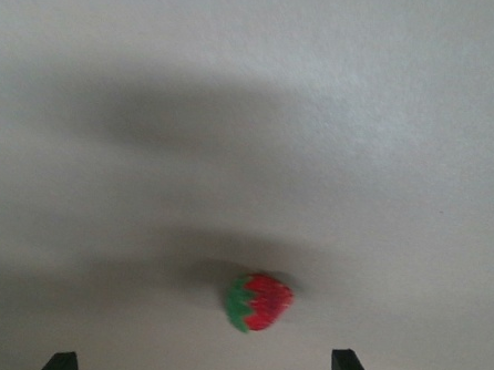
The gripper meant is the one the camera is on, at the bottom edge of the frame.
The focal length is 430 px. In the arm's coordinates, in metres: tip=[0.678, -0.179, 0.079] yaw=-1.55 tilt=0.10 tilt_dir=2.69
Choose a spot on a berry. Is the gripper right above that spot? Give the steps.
Berry: pixel (259, 304)
Going straight down, the gripper lands at: (219, 278)
Gap right in the image ~ 0.022 m
Gap up in the image ~ -0.004 m
Image right, in the arm's axes = (cos(yaw), sin(yaw)) = (cos(-1.55), sin(-1.55)) = (0.021, -1.000)
Image up, in the arm's axes = (-sin(yaw), cos(yaw)) = (1.000, 0.021)
Move = gap right * image right + gap up * image up = 0.022 * (0.021, -1.000) + (-0.004) * (1.000, 0.021) = (-0.004, -0.022) m
Goal = tip + move = (0.678, -0.179) + (-0.004, -0.022) = (0.674, -0.201) m
Length of the move = sqrt((-0.004)**2 + (-0.022)**2) = 0.022 m
Lined up (within 0.02 m)? 0.022 >= 0.02, so no
